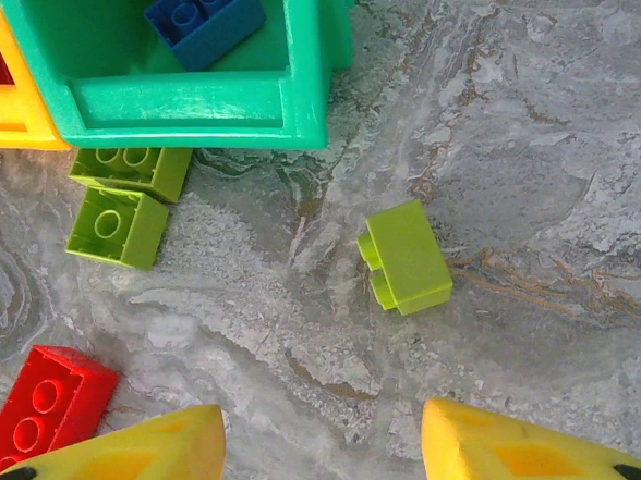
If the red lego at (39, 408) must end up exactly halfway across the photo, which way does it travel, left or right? Right
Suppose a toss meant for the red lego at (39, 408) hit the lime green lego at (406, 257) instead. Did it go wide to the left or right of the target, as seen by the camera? Right
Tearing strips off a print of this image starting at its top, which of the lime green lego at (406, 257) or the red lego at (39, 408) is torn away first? The lime green lego
